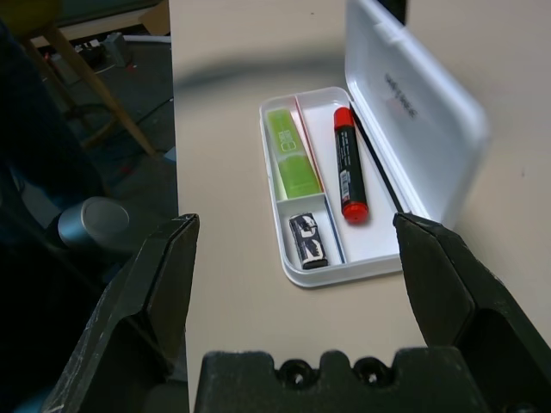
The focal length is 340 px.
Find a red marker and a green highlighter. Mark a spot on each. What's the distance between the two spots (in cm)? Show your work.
Red marker: at (355, 210), depth ~ 23.1 cm
Green highlighter: at (299, 178), depth ~ 26.0 cm
Offset across the image ~ 4.3 cm
Depth offset = 26.0 - 23.1 = 2.9 cm
Straight-line distance = sqrt(offset across the image**2 + depth offset**2) = sqrt(4.3**2 + 2.9**2) = 5.2 cm
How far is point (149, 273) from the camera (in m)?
0.09
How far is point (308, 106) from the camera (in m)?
0.34
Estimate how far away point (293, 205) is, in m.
0.25
